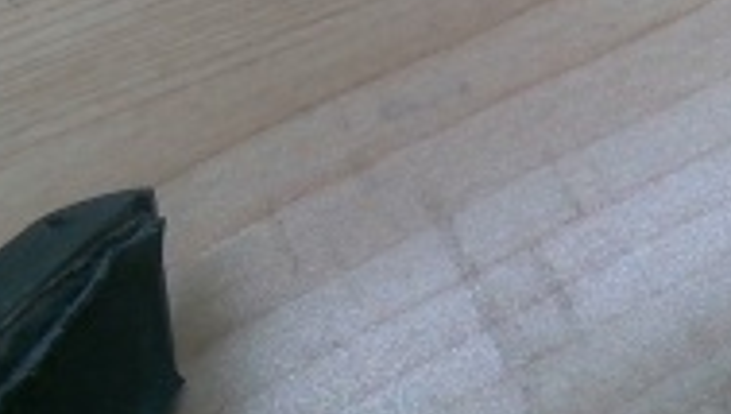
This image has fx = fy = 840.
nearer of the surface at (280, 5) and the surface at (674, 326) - The surface at (674, 326)
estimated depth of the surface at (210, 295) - 0.106 metres
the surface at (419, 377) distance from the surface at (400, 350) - 0.004 metres
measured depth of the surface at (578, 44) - 0.114 metres
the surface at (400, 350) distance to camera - 0.101 metres
